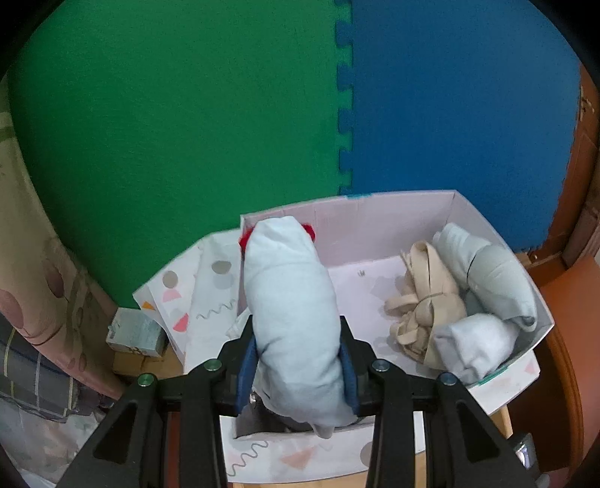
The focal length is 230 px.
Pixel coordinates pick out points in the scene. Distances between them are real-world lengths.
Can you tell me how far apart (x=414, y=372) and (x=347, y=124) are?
0.383 metres

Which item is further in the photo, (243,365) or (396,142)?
(396,142)

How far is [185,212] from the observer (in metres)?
0.406

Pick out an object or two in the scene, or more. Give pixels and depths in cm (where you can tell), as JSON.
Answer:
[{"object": "white roll", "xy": [291, 318], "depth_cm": 9.0}, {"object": "white box", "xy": [495, 238]}]

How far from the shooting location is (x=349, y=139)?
36.0 cm

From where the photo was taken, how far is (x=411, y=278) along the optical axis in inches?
9.98

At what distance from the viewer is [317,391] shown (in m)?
0.083

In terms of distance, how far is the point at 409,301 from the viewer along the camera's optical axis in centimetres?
23.7

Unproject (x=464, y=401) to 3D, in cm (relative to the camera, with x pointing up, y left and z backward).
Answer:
(-4.6, -5.4, -4.8)

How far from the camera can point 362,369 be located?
0.243ft

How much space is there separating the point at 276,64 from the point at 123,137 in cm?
28.6

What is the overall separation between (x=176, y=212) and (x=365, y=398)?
1.462 feet

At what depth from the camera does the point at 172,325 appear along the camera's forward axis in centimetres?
35.2

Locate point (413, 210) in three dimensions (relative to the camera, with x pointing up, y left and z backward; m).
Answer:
(0.065, -0.157, -0.278)

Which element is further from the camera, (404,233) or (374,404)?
(404,233)

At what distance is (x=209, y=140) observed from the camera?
329 millimetres

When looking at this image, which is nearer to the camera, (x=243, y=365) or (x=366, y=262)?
(x=243, y=365)

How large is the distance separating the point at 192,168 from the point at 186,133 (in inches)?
2.56
